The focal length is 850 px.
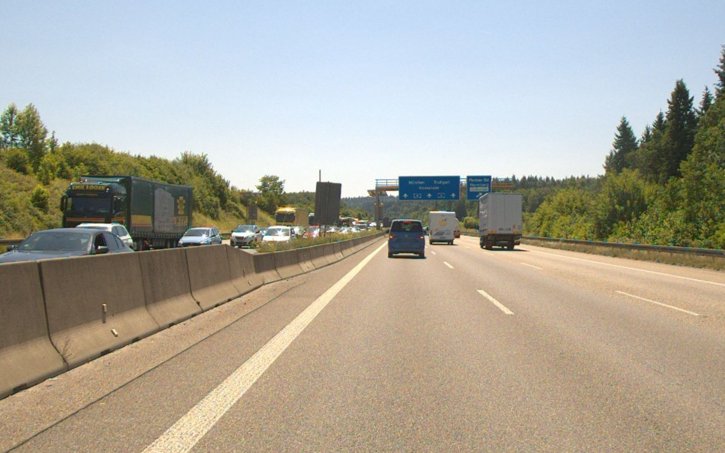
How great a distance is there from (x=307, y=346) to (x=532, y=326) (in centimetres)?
406

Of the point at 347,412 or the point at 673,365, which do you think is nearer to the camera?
the point at 347,412

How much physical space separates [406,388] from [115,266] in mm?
5063

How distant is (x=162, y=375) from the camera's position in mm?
9003

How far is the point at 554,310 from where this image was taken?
53.2 feet

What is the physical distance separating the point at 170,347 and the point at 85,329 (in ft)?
4.02

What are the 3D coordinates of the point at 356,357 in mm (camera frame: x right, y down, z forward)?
(-62, 1474, 10092)

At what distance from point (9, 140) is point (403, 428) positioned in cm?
7677

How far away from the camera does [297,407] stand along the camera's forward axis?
24.1 ft

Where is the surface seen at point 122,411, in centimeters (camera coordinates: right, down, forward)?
(-200, 147, 729)

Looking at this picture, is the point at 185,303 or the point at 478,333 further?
the point at 185,303

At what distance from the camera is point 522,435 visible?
6.45 m

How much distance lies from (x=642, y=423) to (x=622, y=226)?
205ft

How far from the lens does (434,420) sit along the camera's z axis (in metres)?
6.92

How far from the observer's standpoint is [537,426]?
6.66 meters

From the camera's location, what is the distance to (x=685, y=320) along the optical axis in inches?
574

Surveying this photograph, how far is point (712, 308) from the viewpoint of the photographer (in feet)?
55.3

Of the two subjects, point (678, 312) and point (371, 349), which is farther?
point (678, 312)

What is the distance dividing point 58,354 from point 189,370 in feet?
4.48

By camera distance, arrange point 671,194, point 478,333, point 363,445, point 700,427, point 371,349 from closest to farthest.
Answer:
point 363,445 → point 700,427 → point 371,349 → point 478,333 → point 671,194

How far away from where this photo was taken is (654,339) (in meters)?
12.0

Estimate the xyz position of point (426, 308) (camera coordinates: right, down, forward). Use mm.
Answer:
(1254, 1527, 16698)

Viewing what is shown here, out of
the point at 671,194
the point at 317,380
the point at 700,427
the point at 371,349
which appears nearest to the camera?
the point at 700,427
